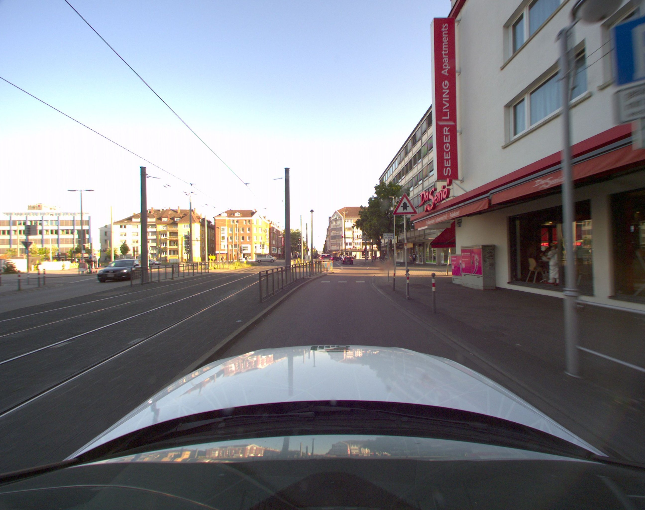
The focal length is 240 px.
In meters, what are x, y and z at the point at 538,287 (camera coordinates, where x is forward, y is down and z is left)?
(7.38, 1.03, -6.48)

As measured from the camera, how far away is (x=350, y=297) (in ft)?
28.4

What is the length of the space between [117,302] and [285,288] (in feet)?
19.0

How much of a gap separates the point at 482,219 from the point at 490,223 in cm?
51

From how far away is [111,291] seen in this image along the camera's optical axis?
10.6 meters

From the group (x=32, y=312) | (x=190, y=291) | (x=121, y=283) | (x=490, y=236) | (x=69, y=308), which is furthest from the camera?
(x=121, y=283)

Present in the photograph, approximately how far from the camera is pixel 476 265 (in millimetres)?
9636

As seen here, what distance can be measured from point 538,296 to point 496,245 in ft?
7.72

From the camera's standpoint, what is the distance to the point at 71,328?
504cm

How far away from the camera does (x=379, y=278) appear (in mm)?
15067

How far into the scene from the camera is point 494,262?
365 inches

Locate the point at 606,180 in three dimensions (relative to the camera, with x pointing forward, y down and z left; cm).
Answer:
(555, -166, -642)

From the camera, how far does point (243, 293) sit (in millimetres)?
9603

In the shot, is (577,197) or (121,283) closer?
(577,197)

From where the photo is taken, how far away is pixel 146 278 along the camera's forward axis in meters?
13.1

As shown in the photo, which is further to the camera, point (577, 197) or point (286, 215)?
point (286, 215)

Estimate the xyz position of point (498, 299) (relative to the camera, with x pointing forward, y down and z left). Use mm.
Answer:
(7414, 1403, -5256)

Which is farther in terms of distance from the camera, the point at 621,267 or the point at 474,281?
the point at 474,281

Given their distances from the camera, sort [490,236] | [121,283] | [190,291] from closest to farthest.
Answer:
[490,236]
[190,291]
[121,283]

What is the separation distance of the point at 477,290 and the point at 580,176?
6.39 metres

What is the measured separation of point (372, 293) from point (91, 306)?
9.42 metres

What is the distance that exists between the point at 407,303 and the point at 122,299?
9.90 metres

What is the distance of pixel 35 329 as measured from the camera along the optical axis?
197 inches
